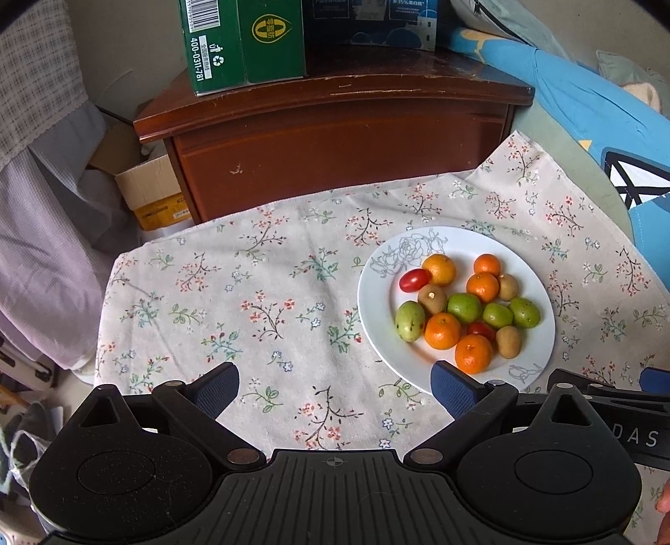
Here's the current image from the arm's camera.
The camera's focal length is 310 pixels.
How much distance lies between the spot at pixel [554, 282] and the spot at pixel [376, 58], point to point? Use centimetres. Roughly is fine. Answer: 36 cm.
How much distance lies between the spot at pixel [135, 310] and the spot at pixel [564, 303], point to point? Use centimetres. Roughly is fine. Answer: 48 cm.
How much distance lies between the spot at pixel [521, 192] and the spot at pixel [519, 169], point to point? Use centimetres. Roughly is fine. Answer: 3 cm.
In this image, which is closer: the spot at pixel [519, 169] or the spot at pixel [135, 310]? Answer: The spot at pixel [135, 310].
